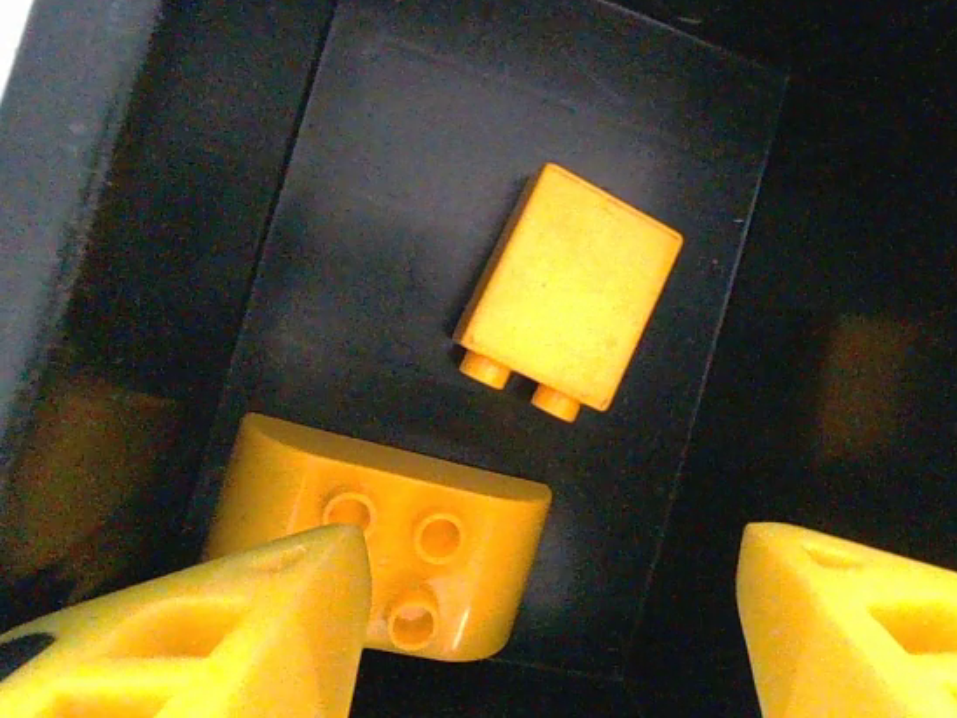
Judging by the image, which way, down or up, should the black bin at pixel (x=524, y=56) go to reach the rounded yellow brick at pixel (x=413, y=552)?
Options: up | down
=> down
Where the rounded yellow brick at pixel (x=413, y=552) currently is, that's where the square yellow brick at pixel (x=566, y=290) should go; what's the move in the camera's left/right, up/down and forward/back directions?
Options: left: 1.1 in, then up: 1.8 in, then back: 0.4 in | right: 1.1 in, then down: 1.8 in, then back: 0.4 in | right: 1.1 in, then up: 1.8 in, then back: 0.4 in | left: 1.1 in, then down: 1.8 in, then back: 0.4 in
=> left: 1.1 in, then down: 1.8 in, then back: 0.4 in
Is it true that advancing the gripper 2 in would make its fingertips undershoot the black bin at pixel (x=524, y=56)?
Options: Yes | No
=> Yes
